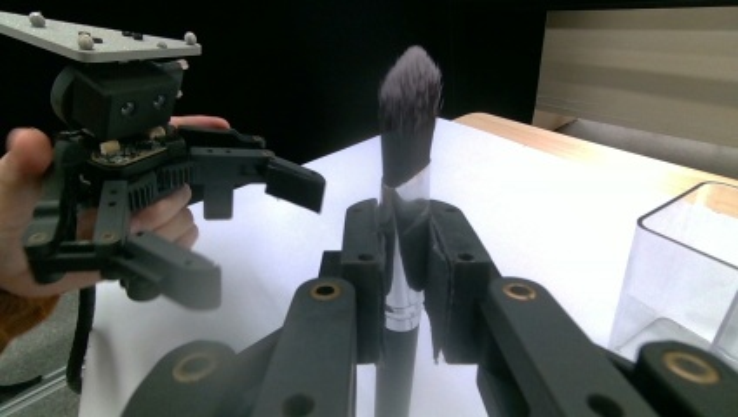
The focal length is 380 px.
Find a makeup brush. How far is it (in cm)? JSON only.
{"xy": [411, 84], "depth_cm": 7.3}
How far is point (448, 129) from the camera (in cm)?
55.9
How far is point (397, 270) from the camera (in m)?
0.088
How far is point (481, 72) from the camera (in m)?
1.125
